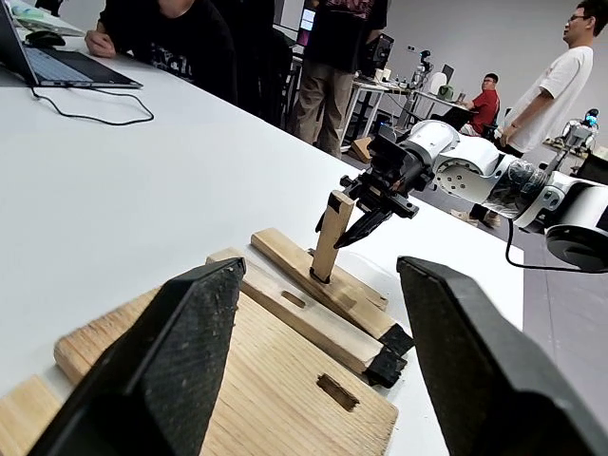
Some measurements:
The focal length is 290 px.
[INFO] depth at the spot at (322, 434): 19.9 cm
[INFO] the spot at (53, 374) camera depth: 19.8 cm
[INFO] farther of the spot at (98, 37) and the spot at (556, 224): the spot at (98, 37)
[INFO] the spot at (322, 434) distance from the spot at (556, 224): 32.1 cm
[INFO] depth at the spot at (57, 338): 21.8 cm
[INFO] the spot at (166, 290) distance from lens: 6.7 cm
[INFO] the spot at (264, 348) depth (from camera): 24.0 cm
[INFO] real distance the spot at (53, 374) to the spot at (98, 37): 109.8 cm
